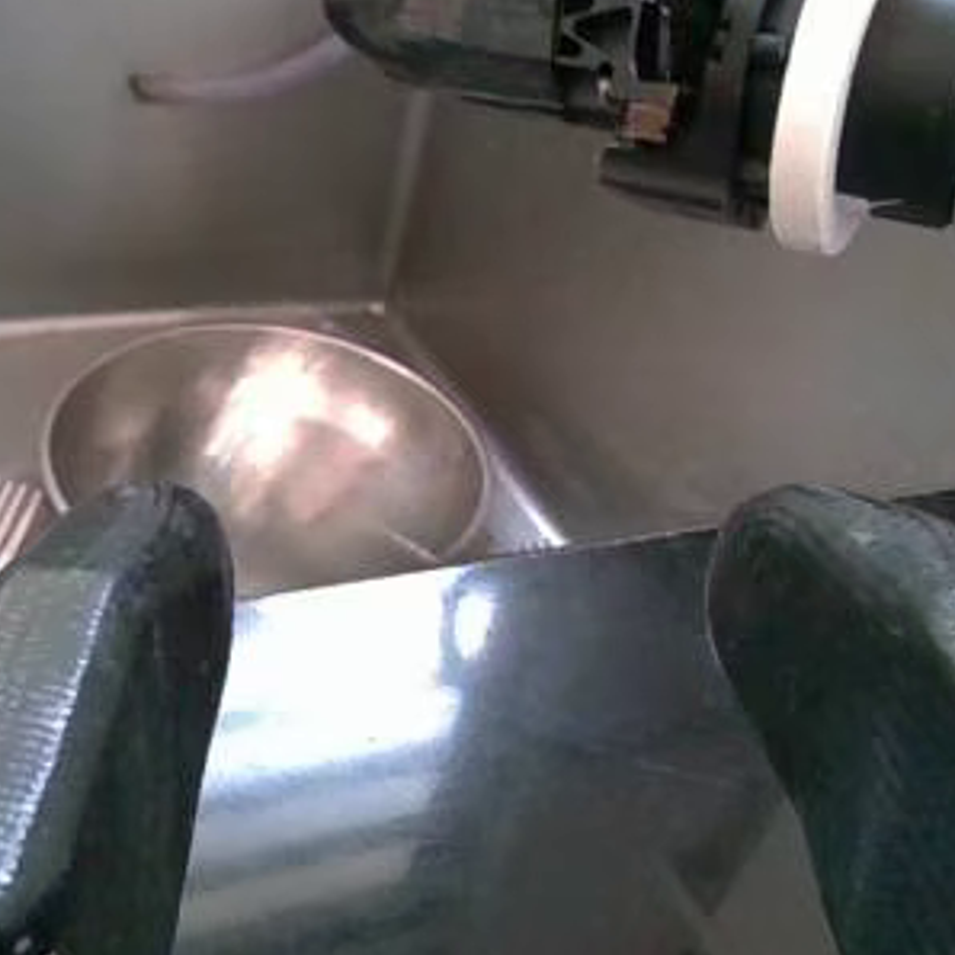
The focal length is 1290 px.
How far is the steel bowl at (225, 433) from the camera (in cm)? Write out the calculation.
Real size ≈ 16.8 cm
Edges: (93, 369), (462, 547)
Size in the image = √((462 - 93)² + (547 - 369)²) = 410 px
Depth = focal length × real size / size in the image = 1290 × 16.8 / 410 = 52.9 cm
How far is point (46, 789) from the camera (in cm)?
6.2
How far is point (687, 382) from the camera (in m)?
0.461
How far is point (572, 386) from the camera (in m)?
0.523
